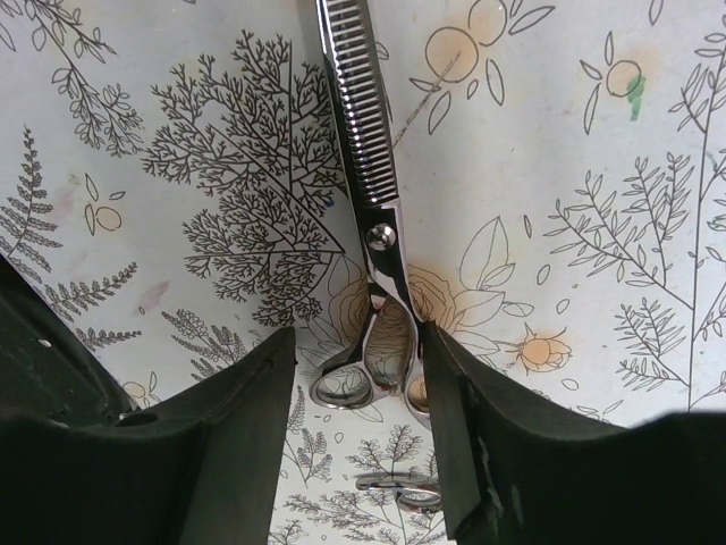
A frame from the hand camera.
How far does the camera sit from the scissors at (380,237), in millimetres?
About 123 millimetres.

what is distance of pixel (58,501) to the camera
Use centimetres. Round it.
About 4 centimetres from the camera.

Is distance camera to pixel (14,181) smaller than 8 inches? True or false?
true

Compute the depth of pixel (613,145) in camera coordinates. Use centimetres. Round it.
Around 11 centimetres.

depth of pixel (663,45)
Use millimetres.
Roughly 101 millimetres.

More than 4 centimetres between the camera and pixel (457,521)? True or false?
true

